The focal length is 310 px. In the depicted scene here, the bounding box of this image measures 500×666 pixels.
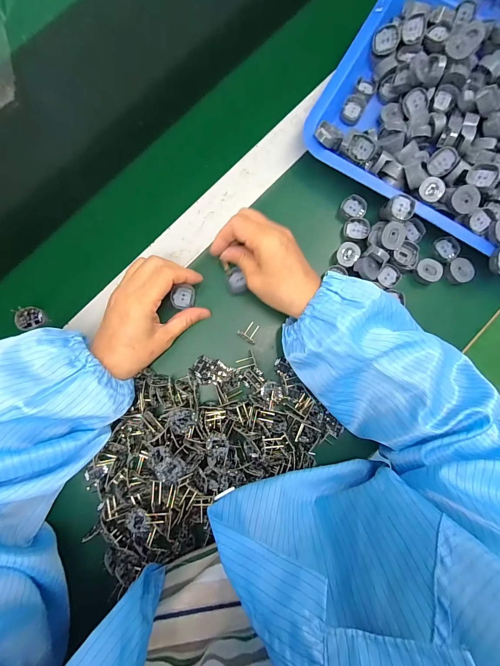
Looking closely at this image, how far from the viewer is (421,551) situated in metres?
0.197

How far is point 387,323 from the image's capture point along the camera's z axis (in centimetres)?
31.1

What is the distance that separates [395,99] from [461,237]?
18.1 centimetres

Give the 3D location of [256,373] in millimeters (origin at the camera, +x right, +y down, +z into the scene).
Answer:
(8, 46, 344)

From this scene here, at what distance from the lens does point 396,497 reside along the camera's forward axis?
0.780 ft

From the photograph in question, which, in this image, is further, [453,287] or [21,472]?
[453,287]

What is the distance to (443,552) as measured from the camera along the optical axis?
7.42 inches

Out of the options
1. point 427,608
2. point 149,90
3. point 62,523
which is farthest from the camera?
point 149,90

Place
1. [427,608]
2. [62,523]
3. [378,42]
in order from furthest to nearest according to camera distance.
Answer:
1. [378,42]
2. [62,523]
3. [427,608]

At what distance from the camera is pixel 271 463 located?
0.322m

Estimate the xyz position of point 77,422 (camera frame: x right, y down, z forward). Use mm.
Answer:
(-163, 84, 289)

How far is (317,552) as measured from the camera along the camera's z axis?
25.2 cm

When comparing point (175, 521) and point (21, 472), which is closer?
point (21, 472)

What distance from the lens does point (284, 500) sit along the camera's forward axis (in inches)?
11.02

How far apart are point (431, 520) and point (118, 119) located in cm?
89.5

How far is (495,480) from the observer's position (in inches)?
8.99

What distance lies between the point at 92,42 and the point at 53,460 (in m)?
0.725

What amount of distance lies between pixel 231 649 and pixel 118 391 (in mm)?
213

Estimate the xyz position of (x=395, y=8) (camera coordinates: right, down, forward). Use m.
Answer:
(0.171, -0.382, 0.360)

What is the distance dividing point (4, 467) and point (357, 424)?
1.060ft

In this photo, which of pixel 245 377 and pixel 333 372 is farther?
pixel 245 377

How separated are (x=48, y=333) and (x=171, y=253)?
0.149 meters

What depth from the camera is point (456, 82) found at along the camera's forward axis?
1.151 ft
